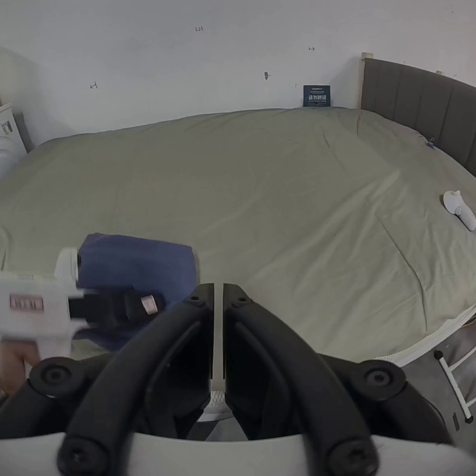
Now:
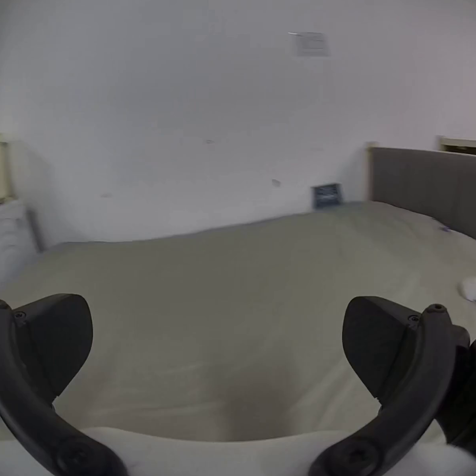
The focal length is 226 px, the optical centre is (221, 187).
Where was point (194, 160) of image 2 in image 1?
[184, 47]
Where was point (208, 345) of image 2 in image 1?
[187, 204]
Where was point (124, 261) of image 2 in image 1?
[110, 145]
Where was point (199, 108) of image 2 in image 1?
out of view
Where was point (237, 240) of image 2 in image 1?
[223, 123]
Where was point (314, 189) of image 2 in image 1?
[306, 88]
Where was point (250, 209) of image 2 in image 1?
[238, 98]
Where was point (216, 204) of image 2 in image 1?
[204, 91]
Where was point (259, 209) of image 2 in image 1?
[247, 99]
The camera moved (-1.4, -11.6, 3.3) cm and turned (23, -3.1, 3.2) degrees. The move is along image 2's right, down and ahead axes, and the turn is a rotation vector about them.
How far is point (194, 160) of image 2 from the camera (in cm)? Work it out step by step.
Match in image 1: (184, 47)
Lens distortion: too large to triangulate
Estimated depth ≈ 119.3 cm
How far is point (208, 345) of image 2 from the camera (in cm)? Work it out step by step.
Match in image 1: (187, 204)
Lens distortion: too large to triangulate
Estimated depth ≈ 43.3 cm
